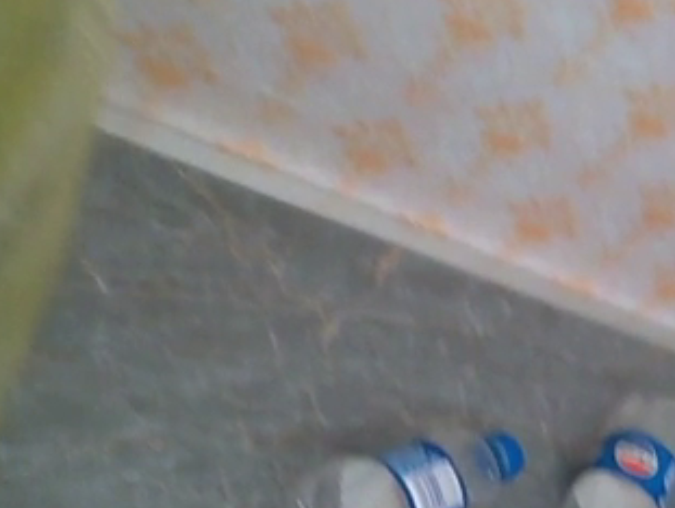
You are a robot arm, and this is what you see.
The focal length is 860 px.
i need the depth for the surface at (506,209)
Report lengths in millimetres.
620 mm
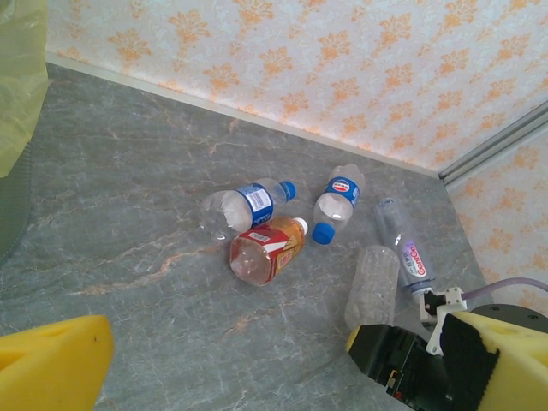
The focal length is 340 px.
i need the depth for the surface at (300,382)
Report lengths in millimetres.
400 mm
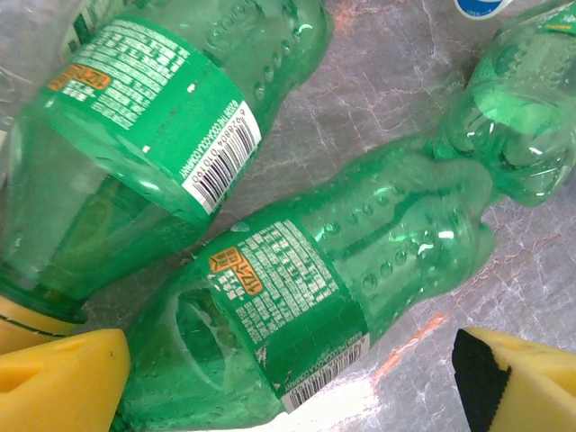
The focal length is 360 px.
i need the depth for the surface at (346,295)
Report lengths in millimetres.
98 mm
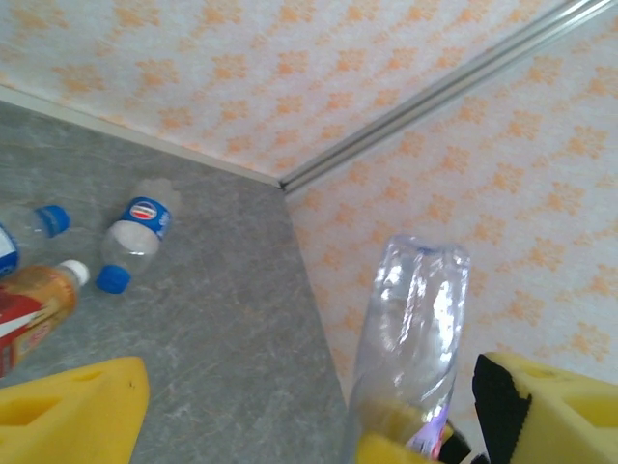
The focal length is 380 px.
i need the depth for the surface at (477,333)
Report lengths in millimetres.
651 mm
